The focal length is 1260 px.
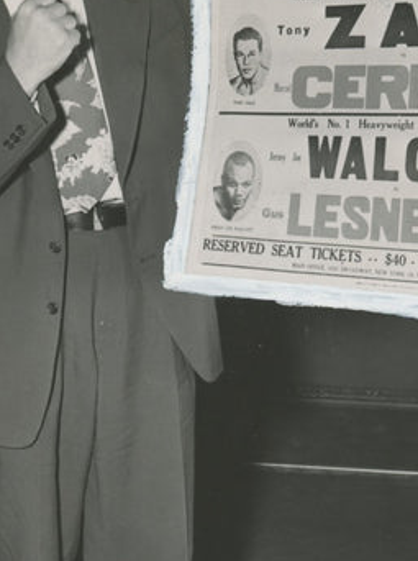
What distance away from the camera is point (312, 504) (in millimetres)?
5276

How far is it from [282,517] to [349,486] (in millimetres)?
481

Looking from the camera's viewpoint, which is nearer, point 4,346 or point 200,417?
point 4,346

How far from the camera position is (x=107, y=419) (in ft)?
8.65

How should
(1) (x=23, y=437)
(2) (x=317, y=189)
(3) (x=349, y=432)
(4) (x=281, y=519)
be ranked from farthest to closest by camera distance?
(3) (x=349, y=432) > (4) (x=281, y=519) > (1) (x=23, y=437) > (2) (x=317, y=189)

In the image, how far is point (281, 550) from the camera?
15.6ft

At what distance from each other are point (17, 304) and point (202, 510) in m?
2.86

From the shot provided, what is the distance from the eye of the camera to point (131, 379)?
8.65 ft

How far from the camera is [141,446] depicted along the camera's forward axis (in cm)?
267

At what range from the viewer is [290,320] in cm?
632

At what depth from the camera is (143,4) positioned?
260 centimetres

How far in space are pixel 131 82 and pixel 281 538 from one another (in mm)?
2759

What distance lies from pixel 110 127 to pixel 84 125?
2.4 inches

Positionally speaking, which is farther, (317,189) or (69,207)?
(69,207)

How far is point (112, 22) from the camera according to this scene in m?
2.56

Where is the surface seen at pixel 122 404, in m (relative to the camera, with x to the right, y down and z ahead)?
(-0.18, 0.26, 2.64)

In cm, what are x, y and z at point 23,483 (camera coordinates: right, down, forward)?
(-38, 42, 259)

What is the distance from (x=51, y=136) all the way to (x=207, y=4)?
496mm

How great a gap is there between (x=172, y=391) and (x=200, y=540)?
7.71 ft

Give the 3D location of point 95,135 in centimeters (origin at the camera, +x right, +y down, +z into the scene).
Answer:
(-23, -29, 257)

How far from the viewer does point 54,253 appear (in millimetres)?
2522

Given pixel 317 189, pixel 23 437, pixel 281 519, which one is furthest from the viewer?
pixel 281 519

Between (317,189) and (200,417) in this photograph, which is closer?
(317,189)
